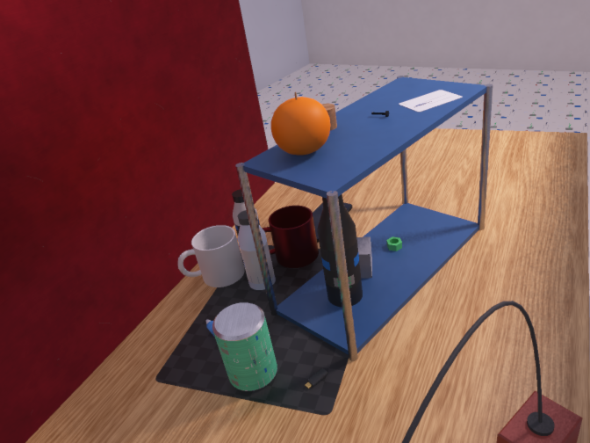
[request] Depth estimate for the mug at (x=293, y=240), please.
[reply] Approximately 906 mm.
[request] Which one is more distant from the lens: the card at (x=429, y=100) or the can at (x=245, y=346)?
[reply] The card.
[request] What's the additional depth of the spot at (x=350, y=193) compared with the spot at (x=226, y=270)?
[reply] Approximately 239 mm.
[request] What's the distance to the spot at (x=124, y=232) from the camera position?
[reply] Approximately 1149 mm.
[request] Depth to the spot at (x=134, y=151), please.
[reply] Approximately 1150 mm.
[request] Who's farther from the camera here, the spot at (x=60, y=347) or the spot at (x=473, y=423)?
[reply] The spot at (x=60, y=347).
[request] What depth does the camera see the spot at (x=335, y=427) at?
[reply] Approximately 640 mm.
